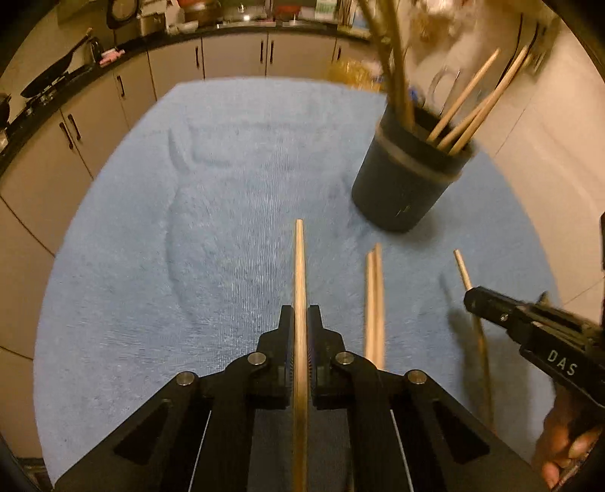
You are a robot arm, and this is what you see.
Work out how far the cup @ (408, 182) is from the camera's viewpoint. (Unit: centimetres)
14.4 cm

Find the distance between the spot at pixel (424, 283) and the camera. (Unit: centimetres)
18.1 cm

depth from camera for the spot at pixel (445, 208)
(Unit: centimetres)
23.6 cm

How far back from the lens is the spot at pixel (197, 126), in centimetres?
26.0 cm

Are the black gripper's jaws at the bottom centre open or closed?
They are nearly closed, with only a narrow gap between them.

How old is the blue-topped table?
Can't tell from the photo.

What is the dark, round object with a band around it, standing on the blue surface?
A cup or pot-like holder

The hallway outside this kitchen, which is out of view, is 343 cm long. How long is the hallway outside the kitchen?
343 cm

